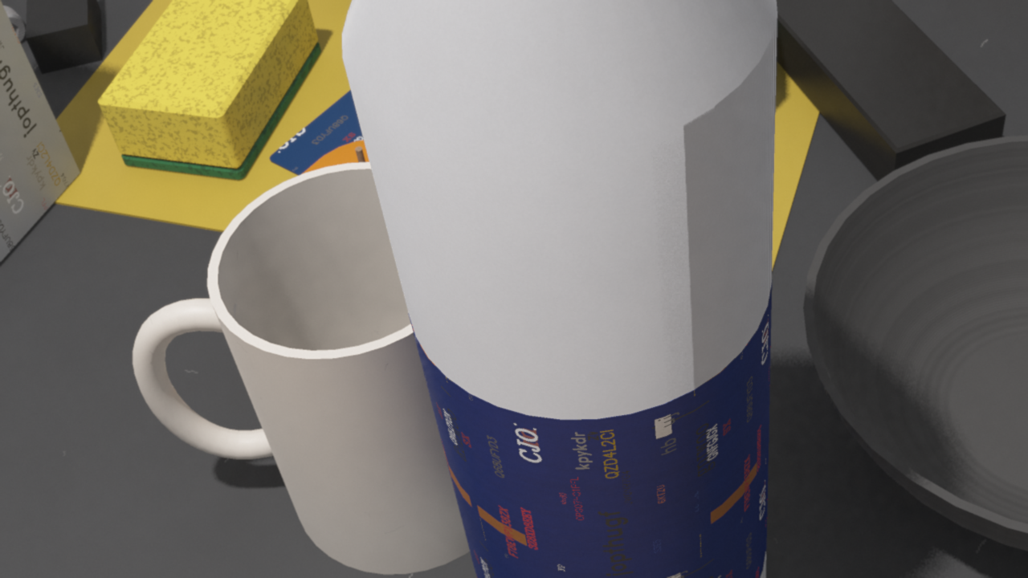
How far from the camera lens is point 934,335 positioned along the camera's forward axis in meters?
0.505

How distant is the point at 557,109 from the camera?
0.830 ft

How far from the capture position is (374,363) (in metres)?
0.395

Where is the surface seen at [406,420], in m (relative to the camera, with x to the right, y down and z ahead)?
(-0.032, 0.039, 0.417)

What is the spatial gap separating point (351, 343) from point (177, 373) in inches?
3.44

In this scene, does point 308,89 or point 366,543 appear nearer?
point 366,543

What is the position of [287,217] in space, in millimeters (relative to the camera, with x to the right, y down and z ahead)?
(-72, -23, 449)

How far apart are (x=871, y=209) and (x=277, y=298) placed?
20.7 cm

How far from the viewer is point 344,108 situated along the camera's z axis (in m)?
0.642

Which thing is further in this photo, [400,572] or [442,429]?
[400,572]

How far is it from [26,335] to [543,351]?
340mm

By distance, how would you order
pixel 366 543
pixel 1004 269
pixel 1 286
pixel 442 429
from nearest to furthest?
pixel 442 429 → pixel 366 543 → pixel 1004 269 → pixel 1 286

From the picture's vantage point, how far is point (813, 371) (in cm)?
51.0

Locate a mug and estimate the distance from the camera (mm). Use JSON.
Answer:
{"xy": [324, 402], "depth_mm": 406}

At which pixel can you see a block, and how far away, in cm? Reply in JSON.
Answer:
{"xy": [881, 81], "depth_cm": 57.3}

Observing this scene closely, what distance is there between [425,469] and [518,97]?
8.07 inches

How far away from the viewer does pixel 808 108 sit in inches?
23.84

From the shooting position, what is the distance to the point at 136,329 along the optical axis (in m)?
0.565

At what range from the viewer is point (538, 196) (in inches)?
10.38
